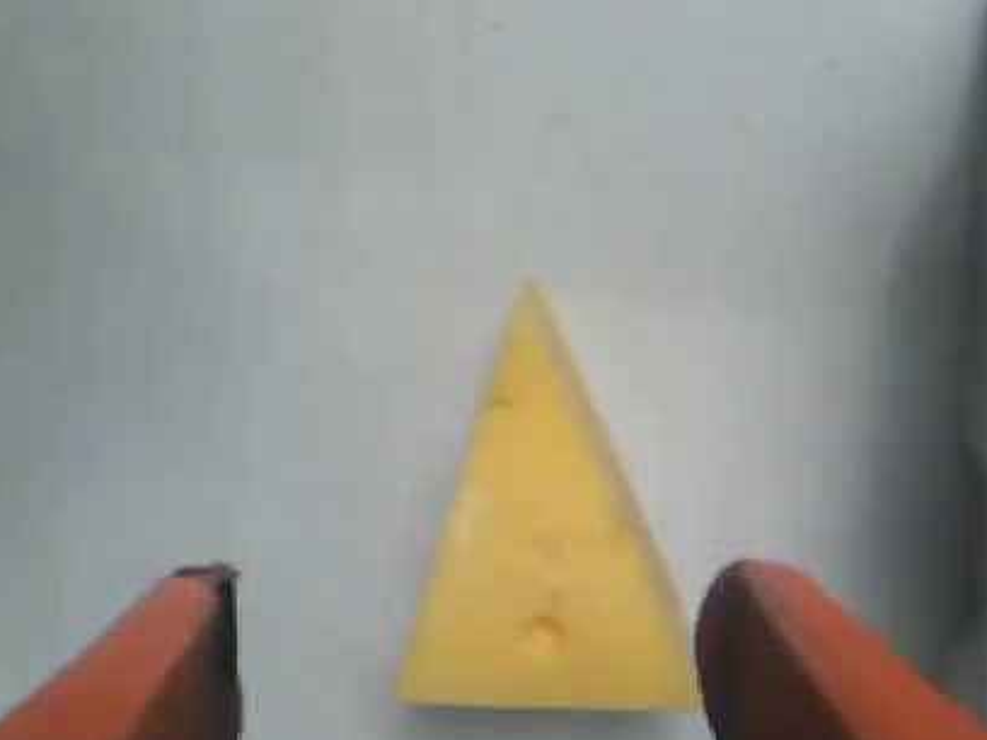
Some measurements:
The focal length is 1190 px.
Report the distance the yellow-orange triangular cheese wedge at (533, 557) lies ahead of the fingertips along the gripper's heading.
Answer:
6.8 centimeters
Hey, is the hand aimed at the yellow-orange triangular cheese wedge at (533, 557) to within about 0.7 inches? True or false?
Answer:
false
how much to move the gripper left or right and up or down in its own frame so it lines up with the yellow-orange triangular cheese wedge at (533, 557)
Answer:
0.8 centimeters right / 3.0 centimeters down
